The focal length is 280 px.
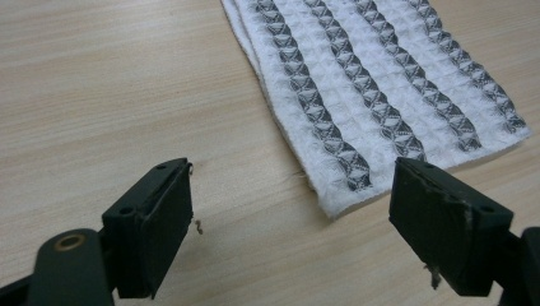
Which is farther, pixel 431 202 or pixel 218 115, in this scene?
pixel 218 115

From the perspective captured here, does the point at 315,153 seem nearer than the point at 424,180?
No

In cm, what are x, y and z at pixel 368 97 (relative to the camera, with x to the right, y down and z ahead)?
(5.6, -3.1, 15.6)

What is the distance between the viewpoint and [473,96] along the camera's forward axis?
0.166 metres

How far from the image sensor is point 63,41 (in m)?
0.146

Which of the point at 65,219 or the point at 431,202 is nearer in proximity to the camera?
the point at 431,202

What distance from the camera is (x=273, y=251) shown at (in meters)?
0.116

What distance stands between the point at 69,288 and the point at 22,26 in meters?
0.167

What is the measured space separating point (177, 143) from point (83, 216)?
0.048 m

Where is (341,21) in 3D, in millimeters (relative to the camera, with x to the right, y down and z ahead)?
(47, -87, 180)

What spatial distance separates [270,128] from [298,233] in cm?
5.4

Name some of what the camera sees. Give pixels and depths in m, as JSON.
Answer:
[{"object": "towel", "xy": [381, 96], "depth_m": 0.158}]

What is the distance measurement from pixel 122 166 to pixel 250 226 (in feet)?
0.206

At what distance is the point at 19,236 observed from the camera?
107mm

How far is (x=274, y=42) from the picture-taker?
163 mm

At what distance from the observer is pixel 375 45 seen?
0.573 feet

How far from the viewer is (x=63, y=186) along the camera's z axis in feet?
0.381

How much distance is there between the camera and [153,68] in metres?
0.147
